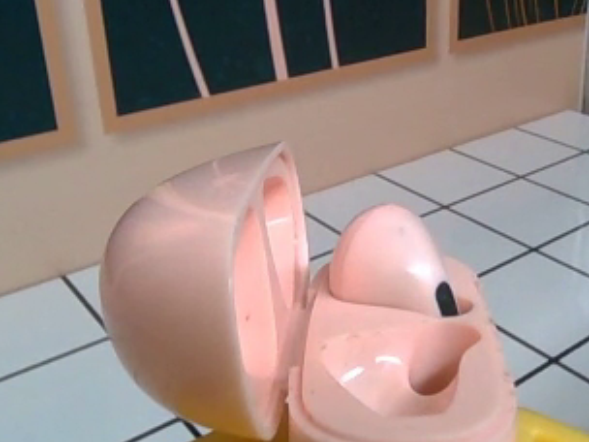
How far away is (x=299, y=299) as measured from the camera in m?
0.089

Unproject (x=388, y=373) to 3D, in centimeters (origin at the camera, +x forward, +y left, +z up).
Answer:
(7.5, -0.9, -1.5)

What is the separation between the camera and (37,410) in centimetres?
46.0

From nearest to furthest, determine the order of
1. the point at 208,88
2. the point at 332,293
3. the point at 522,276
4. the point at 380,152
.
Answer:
the point at 332,293 → the point at 522,276 → the point at 208,88 → the point at 380,152

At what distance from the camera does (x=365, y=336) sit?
0.078 metres

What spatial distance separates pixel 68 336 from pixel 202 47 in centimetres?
23.3

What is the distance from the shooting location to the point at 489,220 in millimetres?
639

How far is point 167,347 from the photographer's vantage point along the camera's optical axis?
66 mm

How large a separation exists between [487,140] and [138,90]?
0.391m

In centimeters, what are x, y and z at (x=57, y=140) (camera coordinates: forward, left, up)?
(55.9, 16.6, 5.8)

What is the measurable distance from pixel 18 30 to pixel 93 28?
0.165 ft

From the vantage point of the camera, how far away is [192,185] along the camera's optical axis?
0.250 feet

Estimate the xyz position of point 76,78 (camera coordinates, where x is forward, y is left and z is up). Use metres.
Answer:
(0.551, 0.152, 0.101)

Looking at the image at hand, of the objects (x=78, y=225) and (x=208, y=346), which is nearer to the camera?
(x=208, y=346)

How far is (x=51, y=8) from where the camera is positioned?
524 mm

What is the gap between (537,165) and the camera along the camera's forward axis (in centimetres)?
73.6

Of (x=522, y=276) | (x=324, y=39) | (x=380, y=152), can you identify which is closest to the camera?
(x=522, y=276)

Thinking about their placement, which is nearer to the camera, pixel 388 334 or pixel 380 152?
pixel 388 334

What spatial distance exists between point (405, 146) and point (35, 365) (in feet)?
1.328

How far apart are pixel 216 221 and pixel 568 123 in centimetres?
84.4

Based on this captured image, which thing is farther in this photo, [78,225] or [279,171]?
[78,225]

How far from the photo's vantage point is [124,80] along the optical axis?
0.570m

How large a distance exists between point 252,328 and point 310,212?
598mm
